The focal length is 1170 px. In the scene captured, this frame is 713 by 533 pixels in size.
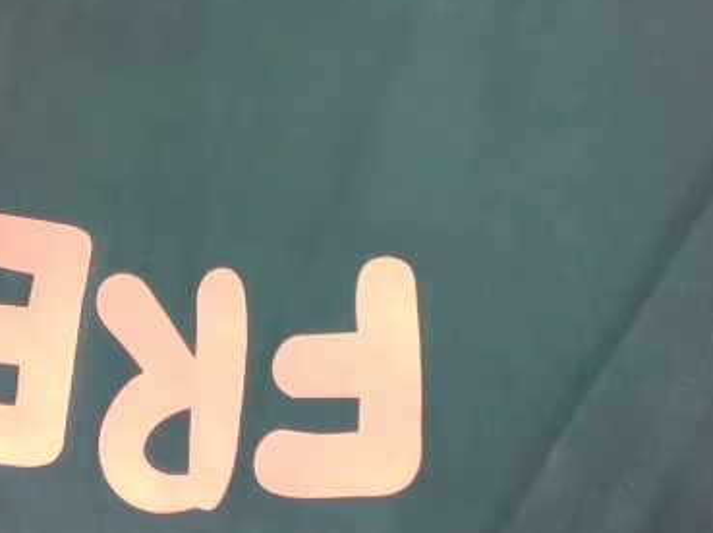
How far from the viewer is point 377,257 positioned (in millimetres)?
243

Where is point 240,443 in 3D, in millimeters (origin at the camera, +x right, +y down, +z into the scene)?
(-24, 37, 244)

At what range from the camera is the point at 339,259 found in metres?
0.245

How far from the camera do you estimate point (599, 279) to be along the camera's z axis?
0.230 meters

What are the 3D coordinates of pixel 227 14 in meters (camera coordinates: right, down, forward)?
(-0.029, -0.057, 0.261)

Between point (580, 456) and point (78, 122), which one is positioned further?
point (78, 122)

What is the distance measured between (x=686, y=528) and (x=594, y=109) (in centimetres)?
8.2

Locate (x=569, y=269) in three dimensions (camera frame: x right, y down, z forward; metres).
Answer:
(0.042, 0.001, 0.232)

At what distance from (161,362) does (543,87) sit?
0.325ft

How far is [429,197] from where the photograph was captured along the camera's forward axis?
9.51 inches

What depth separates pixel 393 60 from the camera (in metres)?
0.248

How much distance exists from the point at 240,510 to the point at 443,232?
71 mm

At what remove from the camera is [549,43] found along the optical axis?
24.0 cm

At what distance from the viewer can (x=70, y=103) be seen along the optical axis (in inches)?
10.54

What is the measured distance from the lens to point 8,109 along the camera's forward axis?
0.272m

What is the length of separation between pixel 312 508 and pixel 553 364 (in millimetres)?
57

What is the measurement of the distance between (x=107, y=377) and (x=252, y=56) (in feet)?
0.254

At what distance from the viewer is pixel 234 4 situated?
26.1cm

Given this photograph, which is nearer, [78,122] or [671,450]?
[671,450]

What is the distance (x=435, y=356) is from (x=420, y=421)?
0.013 metres
